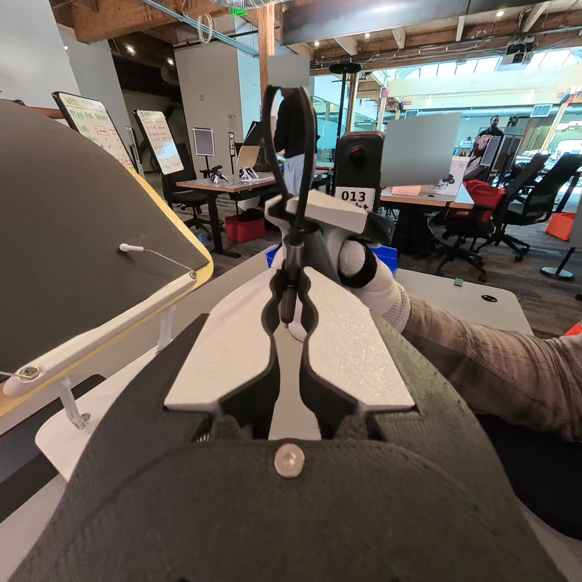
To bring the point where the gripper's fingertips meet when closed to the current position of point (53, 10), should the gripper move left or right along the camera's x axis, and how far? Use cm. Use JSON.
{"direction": "left", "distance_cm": 449.1}

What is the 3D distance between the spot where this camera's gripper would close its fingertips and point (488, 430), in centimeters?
36.4

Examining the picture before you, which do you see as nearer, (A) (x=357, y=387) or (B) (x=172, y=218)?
(A) (x=357, y=387)

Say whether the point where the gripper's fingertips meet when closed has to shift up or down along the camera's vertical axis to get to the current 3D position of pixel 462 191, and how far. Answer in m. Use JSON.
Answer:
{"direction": "up", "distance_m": 0.757}

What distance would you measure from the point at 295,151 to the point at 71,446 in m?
2.060

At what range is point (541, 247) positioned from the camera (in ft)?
9.984

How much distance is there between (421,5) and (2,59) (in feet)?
16.123

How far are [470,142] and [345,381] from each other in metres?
6.863

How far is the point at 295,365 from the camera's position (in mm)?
438

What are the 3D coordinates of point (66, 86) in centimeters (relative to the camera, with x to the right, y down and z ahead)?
(-298.7, -272.5, 324.9)

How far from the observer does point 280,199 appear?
119mm

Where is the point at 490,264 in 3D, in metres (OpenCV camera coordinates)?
(2.111, -0.281, 2.590)

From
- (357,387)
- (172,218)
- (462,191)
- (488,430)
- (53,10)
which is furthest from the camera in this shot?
(53,10)

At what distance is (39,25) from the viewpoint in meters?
2.914

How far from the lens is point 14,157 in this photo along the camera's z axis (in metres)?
0.299

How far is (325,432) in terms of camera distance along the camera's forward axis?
0.328 m

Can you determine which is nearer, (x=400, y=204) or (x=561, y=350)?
(x=561, y=350)

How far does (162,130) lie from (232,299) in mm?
1825

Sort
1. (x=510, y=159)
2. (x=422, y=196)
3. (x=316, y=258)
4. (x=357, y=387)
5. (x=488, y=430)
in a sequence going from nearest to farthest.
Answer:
(x=357, y=387) < (x=316, y=258) < (x=488, y=430) < (x=422, y=196) < (x=510, y=159)

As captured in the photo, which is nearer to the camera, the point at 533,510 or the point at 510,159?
the point at 533,510

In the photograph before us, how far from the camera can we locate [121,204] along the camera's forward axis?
34.7cm

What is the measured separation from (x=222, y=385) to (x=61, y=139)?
1.610 feet

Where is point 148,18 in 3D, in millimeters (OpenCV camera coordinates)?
(-2491, -4779, 4275)

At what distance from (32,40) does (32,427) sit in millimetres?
4886

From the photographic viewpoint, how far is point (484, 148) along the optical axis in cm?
282.9

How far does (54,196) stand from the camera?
0.297m

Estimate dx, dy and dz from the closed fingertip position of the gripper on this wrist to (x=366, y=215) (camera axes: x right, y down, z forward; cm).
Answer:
(4.7, -3.6, 0.9)
